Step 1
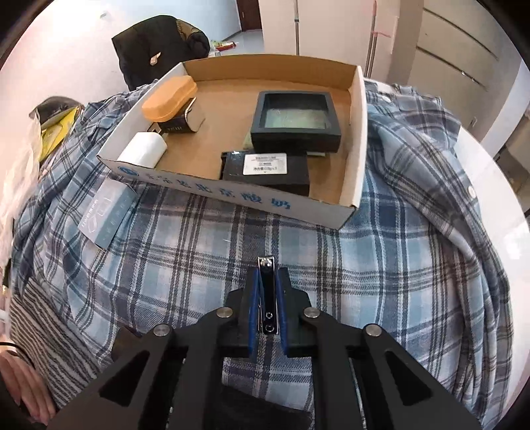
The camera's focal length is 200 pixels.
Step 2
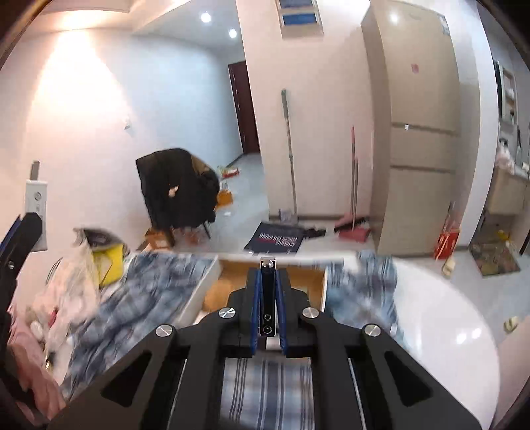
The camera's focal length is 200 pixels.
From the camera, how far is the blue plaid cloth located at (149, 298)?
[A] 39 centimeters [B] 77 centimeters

A

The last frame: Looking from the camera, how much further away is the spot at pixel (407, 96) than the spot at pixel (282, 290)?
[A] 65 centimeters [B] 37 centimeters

A

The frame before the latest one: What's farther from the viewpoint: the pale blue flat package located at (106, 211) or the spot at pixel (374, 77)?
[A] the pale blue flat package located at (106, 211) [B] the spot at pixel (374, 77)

B

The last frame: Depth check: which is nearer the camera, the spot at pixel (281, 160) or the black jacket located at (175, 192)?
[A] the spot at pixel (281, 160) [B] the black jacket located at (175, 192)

B

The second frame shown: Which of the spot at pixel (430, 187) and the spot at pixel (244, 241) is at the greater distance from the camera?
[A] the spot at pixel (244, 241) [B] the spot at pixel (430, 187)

A

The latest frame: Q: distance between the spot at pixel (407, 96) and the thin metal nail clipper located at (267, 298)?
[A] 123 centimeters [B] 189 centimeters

A

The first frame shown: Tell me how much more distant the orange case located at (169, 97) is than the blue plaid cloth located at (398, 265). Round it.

3 centimeters

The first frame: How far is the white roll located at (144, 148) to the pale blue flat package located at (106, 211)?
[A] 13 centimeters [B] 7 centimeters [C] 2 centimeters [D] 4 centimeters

B

